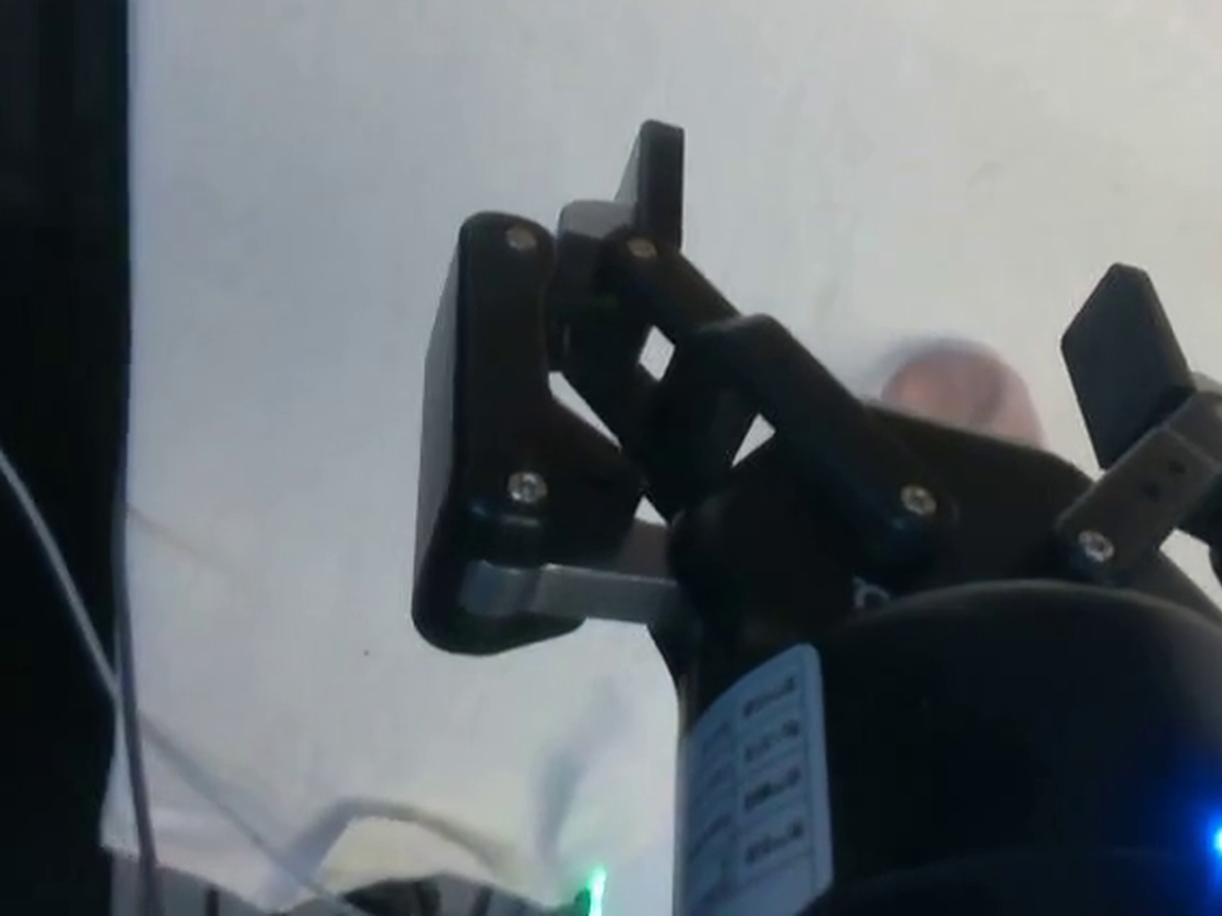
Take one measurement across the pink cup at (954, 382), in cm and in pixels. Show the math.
Real size ~ 5.7 cm
Opposite edges: (897, 368), (1031, 402)
Apparent size = sqrt((1031 - 897)**2 + (402 - 368)**2) = 138 px
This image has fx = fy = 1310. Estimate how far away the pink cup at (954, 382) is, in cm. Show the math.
Depth = focal length * real size / apparent size = 1310 * 5.7 / 138 = 54.1 cm
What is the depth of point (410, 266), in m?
0.52
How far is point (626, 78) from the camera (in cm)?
46.3
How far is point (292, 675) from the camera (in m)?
0.67
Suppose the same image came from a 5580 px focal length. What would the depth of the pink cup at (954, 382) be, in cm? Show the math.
Depth = focal length * real size / apparent size = 5580 * 5.7 / 138 = 230.5 cm
